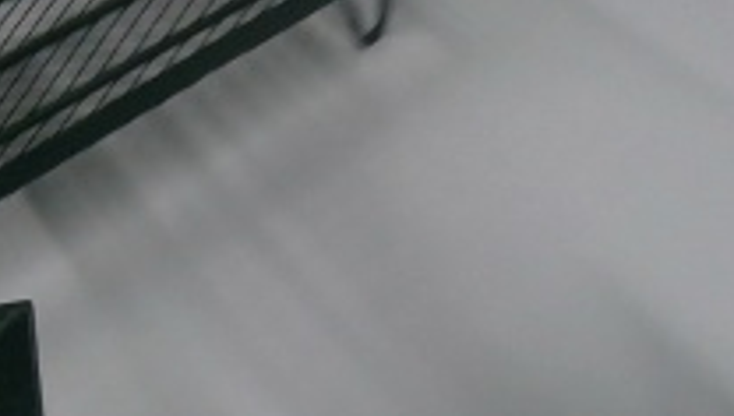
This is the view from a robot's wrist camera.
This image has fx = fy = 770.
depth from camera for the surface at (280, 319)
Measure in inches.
Depth: 6.2 inches.
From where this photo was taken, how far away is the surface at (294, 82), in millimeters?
The depth is 194 millimeters.
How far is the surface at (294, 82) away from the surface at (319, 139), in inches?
Roughly 0.8 inches in a straight line.
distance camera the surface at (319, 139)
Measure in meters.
The depth is 0.183 meters.
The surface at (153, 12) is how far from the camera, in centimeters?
Around 20.8 centimeters.
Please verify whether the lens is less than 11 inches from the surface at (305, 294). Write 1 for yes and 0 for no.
1
